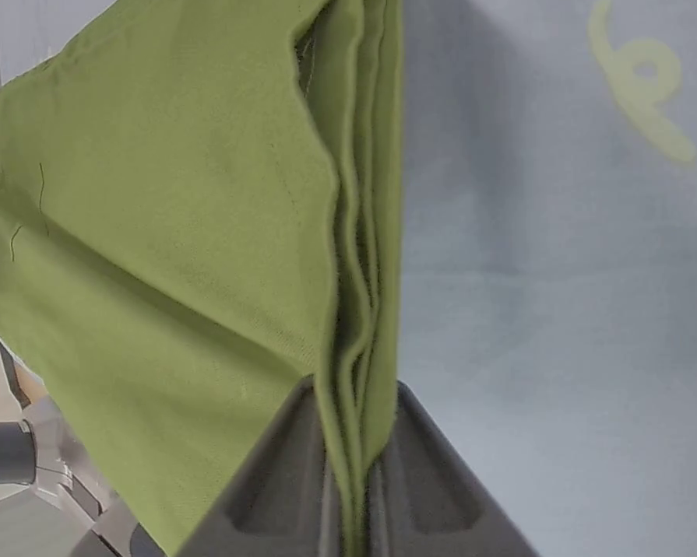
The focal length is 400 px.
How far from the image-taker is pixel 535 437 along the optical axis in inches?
5.27

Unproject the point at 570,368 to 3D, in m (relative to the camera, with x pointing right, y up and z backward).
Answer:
(0.070, -0.031, -0.122)

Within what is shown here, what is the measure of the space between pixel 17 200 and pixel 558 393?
1.383ft

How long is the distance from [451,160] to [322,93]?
0.048 meters

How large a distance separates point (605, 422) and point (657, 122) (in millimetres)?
94

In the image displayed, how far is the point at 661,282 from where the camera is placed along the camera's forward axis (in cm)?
10.1

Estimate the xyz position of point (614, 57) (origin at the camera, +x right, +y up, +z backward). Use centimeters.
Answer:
(7.7, 5.8, -9.0)

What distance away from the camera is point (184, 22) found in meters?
0.156

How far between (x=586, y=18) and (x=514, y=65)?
0.086 ft

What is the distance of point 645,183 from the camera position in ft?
0.315

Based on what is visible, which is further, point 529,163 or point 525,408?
point 525,408

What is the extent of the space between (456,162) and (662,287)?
0.242ft

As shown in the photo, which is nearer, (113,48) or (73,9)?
(113,48)

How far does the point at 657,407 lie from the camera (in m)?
0.109

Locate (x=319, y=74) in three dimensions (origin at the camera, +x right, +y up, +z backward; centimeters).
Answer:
(-1.0, 6.7, -12.2)

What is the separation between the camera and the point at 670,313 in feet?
0.332

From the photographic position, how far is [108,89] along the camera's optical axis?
8.07 inches

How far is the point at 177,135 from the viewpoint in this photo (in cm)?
17.3

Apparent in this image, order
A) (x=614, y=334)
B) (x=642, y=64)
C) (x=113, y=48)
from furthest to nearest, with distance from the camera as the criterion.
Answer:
1. (x=113, y=48)
2. (x=614, y=334)
3. (x=642, y=64)

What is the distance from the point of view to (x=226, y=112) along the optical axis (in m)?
0.152

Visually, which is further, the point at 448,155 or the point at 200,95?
the point at 200,95

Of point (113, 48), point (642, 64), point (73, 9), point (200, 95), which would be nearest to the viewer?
point (642, 64)

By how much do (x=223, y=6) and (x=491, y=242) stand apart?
0.144 metres
